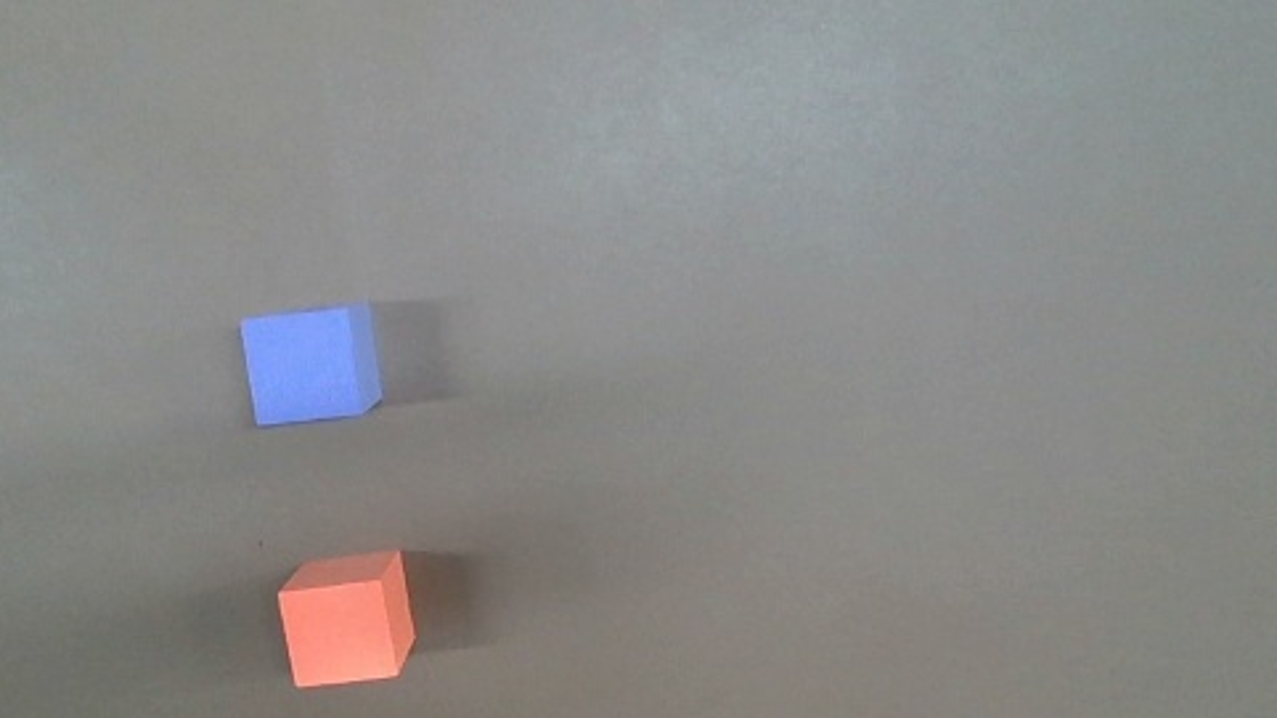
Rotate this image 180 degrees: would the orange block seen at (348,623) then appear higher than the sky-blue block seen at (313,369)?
Yes

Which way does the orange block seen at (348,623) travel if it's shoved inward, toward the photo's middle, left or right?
Right

